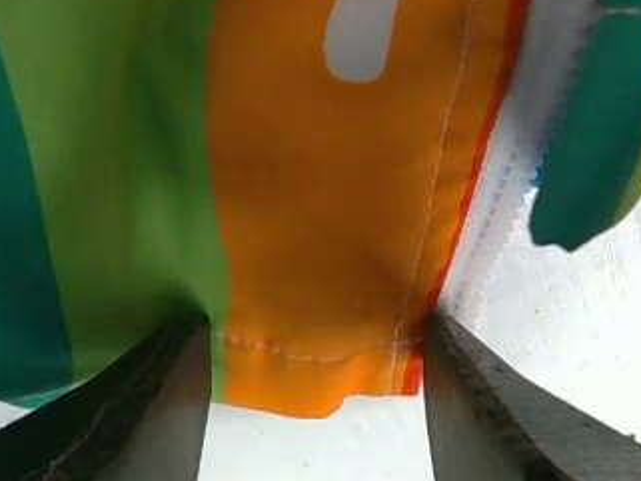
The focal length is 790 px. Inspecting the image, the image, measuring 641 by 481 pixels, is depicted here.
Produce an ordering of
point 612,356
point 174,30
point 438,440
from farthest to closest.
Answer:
point 612,356 > point 438,440 > point 174,30

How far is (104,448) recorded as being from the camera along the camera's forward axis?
3.30 inches

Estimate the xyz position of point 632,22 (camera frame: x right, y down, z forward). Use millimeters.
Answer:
(41, -28, 102)

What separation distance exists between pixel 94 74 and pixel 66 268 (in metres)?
0.033

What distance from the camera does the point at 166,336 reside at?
126 mm

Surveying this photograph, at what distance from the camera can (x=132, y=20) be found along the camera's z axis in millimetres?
99

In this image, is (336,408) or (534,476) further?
(336,408)

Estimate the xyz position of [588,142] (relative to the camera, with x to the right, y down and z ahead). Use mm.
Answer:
(39, -14, 113)

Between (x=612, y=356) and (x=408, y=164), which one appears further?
(x=612, y=356)

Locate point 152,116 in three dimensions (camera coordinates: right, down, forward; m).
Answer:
(-0.024, -0.018, 0.111)

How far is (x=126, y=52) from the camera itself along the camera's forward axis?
10.1 cm

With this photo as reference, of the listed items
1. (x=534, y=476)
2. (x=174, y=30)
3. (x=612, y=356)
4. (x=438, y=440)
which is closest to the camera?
(x=534, y=476)

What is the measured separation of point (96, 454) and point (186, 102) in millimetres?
51

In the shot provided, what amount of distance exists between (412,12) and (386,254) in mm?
42

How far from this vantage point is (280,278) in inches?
5.25

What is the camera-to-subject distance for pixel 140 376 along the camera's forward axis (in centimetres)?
10.9

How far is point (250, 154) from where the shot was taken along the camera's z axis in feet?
0.382

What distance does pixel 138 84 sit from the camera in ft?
0.348

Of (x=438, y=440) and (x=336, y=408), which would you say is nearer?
(x=438, y=440)

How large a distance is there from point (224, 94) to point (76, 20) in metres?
0.023

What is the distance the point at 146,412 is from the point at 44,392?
0.047 metres

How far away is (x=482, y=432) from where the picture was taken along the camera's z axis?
0.096m

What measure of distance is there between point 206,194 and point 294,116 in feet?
0.065
